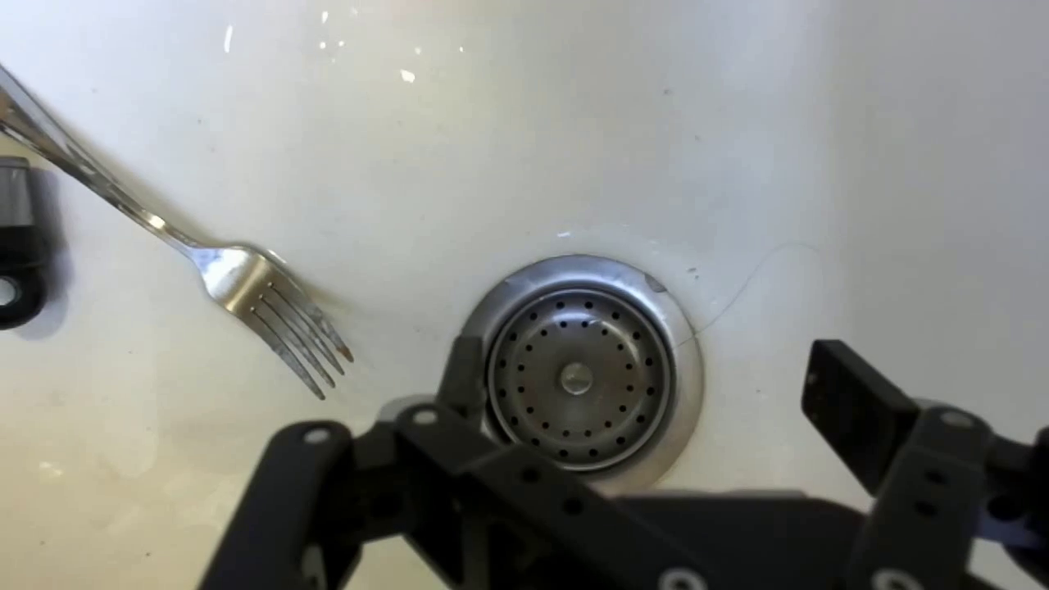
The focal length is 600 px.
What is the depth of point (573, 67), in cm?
24.8
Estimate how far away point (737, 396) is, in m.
0.267
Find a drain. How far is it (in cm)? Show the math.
Position in the image: (687, 385)
Edge pixels: (472, 311), (698, 416)
Apparent span = √((698 − 472)² + (416 − 311)²) = 249 px
Real span ≈ 11.0 cm
Distance from the camera = focal length × real span / apparent span = 600 × 11.0 / 249 = 26.5 cm
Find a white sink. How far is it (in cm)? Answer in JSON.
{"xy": [532, 147], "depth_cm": 25.0}
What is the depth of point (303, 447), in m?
0.103
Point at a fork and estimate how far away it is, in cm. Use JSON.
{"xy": [234, 278], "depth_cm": 24.3}
